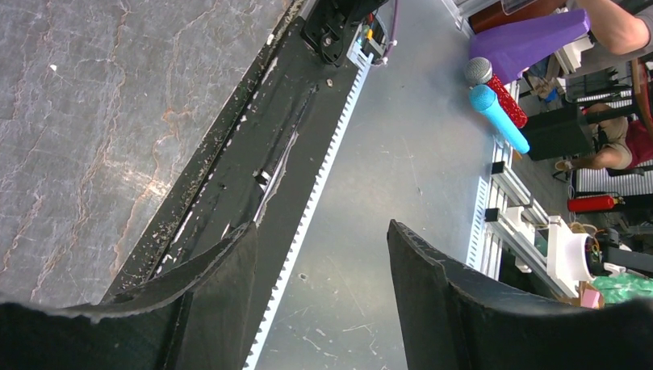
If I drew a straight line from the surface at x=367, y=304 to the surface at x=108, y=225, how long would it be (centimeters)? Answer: 30.7 centimeters
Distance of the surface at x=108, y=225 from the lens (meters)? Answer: 0.281 meters
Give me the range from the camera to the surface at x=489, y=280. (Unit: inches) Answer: 3.4 inches
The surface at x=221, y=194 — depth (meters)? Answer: 0.346 meters
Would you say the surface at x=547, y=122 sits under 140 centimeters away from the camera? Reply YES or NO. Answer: NO
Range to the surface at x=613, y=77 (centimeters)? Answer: 355.2 centimeters
